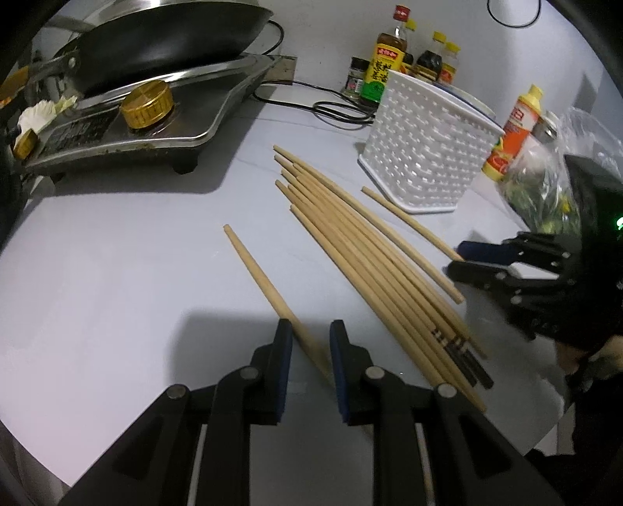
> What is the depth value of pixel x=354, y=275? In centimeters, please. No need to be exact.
about 16 centimeters
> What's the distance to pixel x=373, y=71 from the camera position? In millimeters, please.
about 341 millimeters
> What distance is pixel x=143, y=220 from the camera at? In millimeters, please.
about 158 millimeters
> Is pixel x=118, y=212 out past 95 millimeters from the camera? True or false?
true
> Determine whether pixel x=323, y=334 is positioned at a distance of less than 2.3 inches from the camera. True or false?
false
